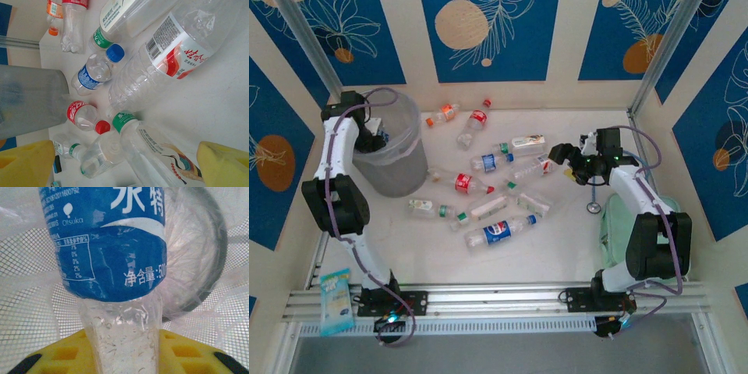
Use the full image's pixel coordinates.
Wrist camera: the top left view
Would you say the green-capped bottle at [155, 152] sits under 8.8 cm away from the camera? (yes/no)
no
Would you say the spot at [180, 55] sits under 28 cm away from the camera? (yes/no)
yes
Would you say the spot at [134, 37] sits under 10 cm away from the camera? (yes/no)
no
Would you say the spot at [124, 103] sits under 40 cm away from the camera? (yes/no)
yes
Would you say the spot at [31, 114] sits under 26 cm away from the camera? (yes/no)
no
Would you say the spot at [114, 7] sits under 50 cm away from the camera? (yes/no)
yes
